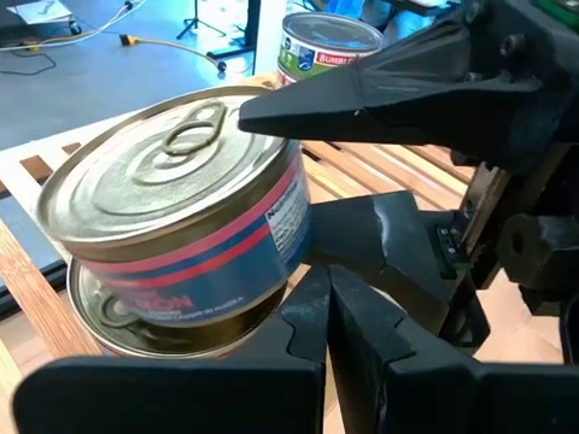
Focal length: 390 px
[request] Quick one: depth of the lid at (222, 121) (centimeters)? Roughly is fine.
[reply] 13
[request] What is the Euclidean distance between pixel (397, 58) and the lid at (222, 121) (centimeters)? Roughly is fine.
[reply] 6
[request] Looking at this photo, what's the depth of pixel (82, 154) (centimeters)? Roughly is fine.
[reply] 14
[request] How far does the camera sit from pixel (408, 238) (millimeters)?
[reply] 143
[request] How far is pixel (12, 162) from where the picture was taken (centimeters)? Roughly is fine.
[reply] 25
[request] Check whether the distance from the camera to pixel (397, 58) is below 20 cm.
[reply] yes
